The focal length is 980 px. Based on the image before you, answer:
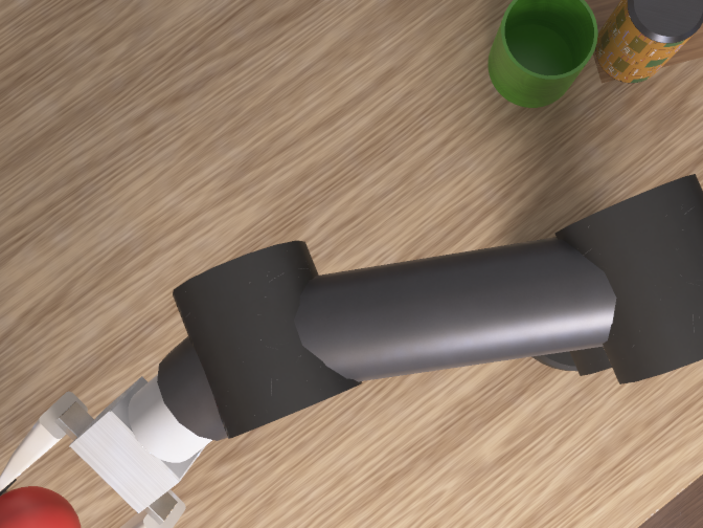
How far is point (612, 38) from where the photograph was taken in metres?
0.85

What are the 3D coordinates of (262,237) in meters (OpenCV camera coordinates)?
(-0.082, -0.024, 0.897)

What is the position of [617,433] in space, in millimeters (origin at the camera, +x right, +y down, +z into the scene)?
(241, 153, 874)

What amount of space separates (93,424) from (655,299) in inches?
14.98

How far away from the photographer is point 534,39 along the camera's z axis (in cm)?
90.9

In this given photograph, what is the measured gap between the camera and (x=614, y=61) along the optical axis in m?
0.87

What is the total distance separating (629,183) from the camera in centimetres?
89.7

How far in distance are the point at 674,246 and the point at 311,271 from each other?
22.4 centimetres

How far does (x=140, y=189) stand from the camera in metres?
0.90

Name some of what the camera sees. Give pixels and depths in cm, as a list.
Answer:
- can (645, 36): 79.0 cm

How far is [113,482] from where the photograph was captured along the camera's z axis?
2.262 ft

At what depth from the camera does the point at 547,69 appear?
2.971 ft

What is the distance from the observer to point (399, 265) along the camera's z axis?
61.1 centimetres

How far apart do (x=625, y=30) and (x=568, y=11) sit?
0.06 m

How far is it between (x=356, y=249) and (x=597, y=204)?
228 mm
